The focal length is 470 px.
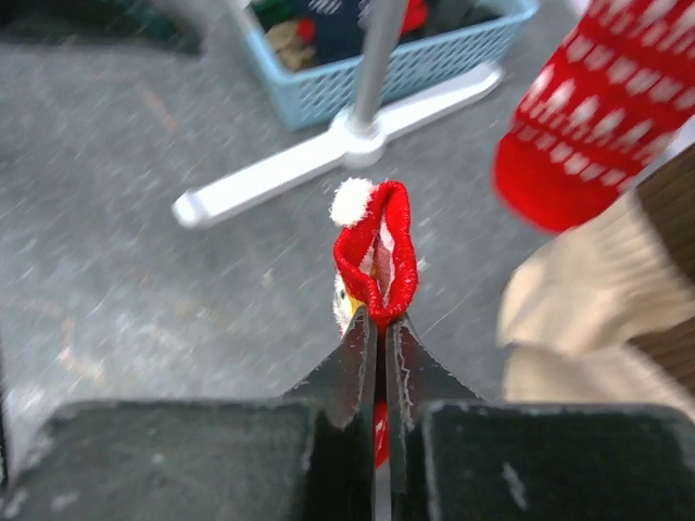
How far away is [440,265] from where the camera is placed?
44.6 cm

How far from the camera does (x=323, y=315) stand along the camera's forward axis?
41.8cm

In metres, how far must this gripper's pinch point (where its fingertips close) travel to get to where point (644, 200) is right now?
0.133

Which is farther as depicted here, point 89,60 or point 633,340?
point 89,60

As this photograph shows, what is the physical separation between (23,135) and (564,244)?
0.482 meters

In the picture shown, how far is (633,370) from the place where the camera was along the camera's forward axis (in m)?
0.195

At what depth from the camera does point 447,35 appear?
447 millimetres

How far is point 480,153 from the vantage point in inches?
19.71

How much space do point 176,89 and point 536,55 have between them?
42.4cm

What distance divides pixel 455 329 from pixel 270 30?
1.185 ft

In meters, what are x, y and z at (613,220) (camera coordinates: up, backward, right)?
(0.019, -0.216, 0.128)

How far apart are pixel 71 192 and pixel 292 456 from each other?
1.585ft

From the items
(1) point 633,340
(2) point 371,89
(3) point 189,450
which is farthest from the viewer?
(2) point 371,89

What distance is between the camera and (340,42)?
45.3 cm

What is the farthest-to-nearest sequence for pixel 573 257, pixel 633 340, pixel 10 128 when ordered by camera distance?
pixel 10 128, pixel 573 257, pixel 633 340

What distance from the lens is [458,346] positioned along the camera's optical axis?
0.417m

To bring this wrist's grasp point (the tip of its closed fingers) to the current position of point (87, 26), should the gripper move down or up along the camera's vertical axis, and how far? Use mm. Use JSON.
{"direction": "up", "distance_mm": 104}

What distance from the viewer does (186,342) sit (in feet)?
1.312

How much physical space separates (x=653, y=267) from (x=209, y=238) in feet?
1.163

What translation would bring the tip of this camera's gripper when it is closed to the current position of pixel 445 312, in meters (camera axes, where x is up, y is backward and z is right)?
(-0.030, -0.279, 0.080)

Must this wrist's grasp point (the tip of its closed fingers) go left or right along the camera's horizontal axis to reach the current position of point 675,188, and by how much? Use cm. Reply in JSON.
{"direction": "right", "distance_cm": 11.8}

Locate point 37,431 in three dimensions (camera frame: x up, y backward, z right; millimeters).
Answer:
(-127, -367, -229)

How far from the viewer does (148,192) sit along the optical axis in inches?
17.70

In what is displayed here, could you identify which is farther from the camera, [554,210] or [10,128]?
[10,128]

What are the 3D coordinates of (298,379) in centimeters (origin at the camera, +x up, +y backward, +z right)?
(-9.9, -39.5, -4.0)

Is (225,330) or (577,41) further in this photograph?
(225,330)

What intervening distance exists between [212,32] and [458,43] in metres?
0.271
